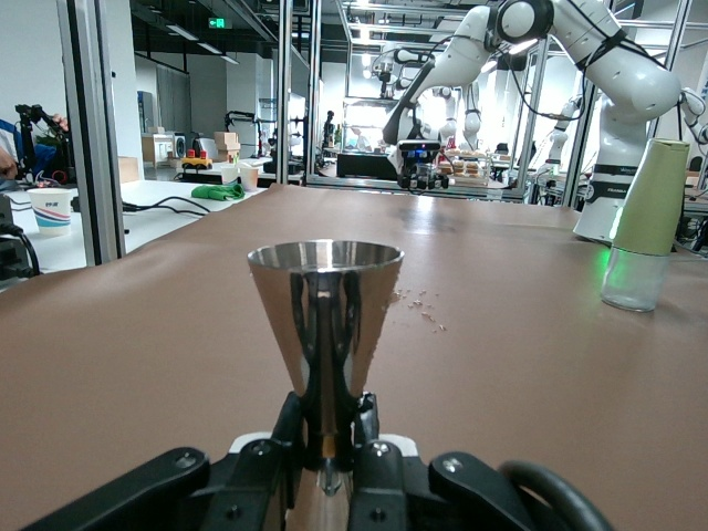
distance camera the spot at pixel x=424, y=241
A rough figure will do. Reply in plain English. Along the camera's viewing axis, the spot at pixel x=424, y=241 is 95cm out.
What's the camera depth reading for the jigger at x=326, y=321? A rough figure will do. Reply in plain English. The jigger at x=326, y=321 sits 12cm from the camera.
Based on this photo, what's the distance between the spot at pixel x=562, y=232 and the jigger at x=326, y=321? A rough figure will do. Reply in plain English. Measured point to point, the spot at pixel x=562, y=232 and the jigger at x=326, y=321 are 120cm apart.
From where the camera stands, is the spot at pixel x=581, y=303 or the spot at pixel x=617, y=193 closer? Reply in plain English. Looking at the spot at pixel x=581, y=303 and the spot at pixel x=617, y=193, what sits nearer the lens is the spot at pixel x=581, y=303.
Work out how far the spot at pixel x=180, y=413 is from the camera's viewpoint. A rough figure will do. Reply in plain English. The camera is separated from the spot at pixel x=180, y=413 by 32cm.
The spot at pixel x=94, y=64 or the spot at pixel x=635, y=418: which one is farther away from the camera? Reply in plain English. For the spot at pixel x=94, y=64 versus the spot at pixel x=635, y=418, the deeper object is the spot at pixel x=94, y=64.
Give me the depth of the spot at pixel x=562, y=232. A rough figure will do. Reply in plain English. The camera is separated from the spot at pixel x=562, y=232 by 117cm.
